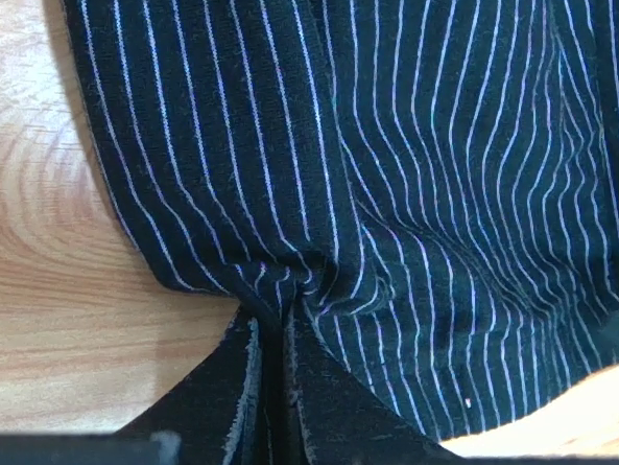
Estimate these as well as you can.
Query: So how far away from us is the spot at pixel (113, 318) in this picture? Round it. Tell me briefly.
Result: About 0.13 m from the camera.
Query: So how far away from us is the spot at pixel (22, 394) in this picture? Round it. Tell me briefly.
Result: About 0.13 m from the camera.
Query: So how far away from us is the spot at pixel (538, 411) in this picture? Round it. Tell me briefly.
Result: About 0.24 m from the camera.
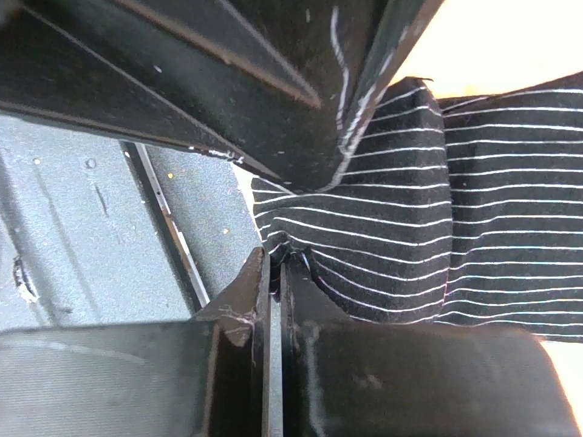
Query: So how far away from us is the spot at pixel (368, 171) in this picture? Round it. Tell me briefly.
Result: About 0.12 m from the camera.
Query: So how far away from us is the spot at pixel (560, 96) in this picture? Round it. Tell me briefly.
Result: About 0.13 m from the camera.
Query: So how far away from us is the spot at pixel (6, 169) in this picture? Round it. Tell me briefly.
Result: About 0.16 m from the camera.
